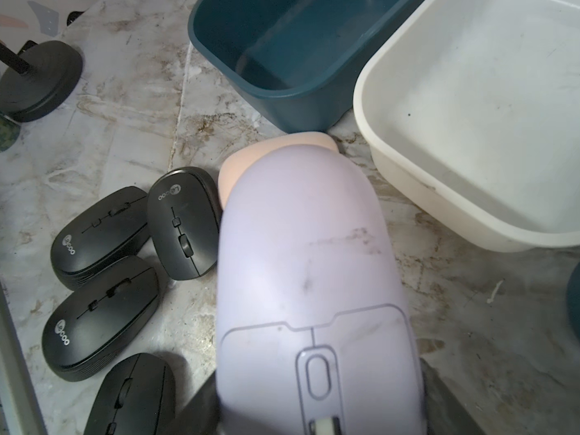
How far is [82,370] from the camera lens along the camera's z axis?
0.225m

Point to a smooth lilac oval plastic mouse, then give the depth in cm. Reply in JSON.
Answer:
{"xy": [307, 271], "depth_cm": 7.1}

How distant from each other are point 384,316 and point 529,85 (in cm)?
24.9

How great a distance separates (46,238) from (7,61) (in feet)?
0.746

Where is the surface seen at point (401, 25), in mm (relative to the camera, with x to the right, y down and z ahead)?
(77, -121, 179)

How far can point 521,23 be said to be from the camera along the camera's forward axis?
21.9 centimetres

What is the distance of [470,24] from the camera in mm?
224

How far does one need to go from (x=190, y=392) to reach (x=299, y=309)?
192 mm

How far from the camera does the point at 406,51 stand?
0.191 metres

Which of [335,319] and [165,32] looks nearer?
[335,319]

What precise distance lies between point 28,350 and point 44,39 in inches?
18.34

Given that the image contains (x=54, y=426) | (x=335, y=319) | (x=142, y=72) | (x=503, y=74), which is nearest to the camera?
(x=335, y=319)

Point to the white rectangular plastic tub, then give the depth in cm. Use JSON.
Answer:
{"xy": [533, 101], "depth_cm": 19.6}

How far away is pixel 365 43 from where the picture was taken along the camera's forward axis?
0.605 feet

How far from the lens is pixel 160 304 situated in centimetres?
24.7

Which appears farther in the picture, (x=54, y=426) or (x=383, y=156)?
(x=54, y=426)

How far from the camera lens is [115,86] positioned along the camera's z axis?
0.366m

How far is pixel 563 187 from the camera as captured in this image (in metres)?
0.169

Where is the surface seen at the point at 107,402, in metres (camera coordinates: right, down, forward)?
(-0.123, 0.119, 0.206)
